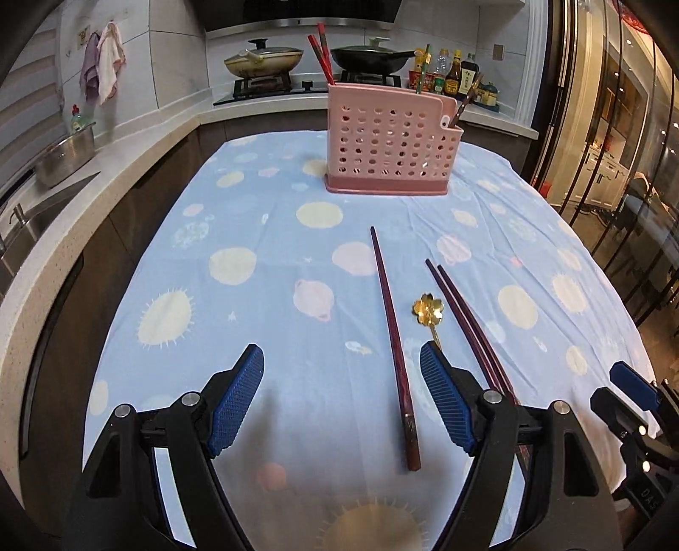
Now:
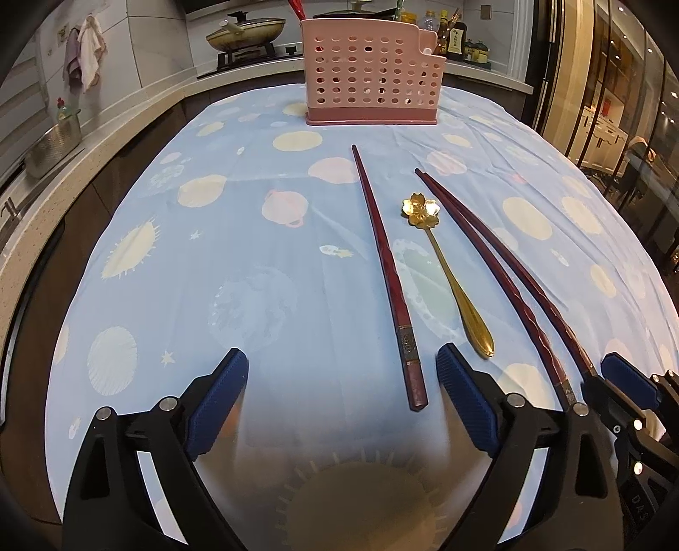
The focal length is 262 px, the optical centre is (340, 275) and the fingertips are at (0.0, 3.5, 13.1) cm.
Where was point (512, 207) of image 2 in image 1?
[506, 296]
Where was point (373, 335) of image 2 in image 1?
[385, 420]
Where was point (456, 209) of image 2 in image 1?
[458, 305]
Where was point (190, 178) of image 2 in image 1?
[218, 247]
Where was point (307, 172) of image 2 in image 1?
[330, 259]
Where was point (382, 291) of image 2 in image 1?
[393, 385]
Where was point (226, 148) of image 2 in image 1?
[250, 212]
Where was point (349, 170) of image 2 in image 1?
[368, 260]
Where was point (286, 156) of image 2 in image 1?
[310, 234]
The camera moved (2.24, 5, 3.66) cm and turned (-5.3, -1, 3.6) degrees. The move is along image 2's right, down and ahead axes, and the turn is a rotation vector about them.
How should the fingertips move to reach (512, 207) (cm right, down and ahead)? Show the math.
Match in image 1: (506, 296)
Lens distortion: too large to triangulate
Depth by eye ≈ 18.8 cm
Right of the camera ≈ 15.1 cm
Down from the camera ≈ -6.0 cm
Offset = (right, down, depth) - fingertips = (15.1, -6.0, 18.8) - (0.0, 3.5, 13.1) = (15.1, -9.5, 5.7) cm
Is that point where the fingertips would close? no
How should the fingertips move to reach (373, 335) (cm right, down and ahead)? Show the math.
Match in image 1: (385, 420)
Lens distortion: too large to triangulate
Depth by eye ≈ 12.2 cm
Right of the camera = (x - centre x) × depth / focal length = (373 - 340) × 12.2 / 262 = 1.5 cm
Down from the camera = (y - centre y) × depth / focal length = (335 - 275) × 12.2 / 262 = 2.8 cm
Offset = (right, down, depth) - fingertips = (1.5, 2.8, 12.2) - (0.0, 3.5, 13.1) = (1.5, -0.7, -0.9) cm
Is that point where the fingertips would close? yes
